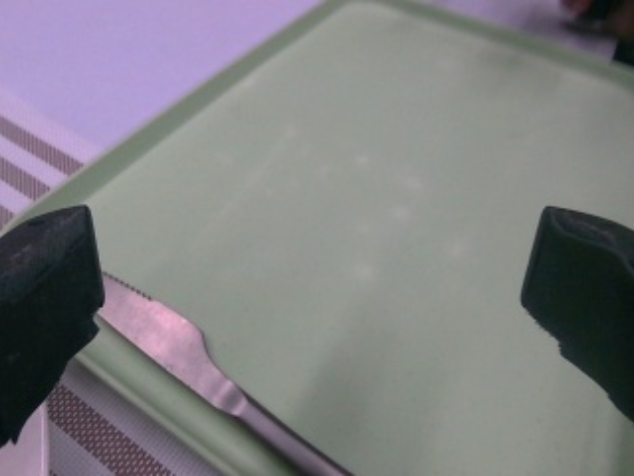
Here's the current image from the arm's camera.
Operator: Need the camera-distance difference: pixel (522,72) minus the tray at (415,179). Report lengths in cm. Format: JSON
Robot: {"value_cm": 9.2}
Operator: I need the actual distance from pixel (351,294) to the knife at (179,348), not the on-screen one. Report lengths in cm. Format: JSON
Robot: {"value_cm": 8.0}
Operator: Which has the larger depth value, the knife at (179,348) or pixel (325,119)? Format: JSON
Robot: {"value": "pixel (325,119)"}
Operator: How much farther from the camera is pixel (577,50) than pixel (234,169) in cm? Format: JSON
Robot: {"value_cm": 14.3}
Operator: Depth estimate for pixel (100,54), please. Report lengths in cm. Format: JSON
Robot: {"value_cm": 30.3}
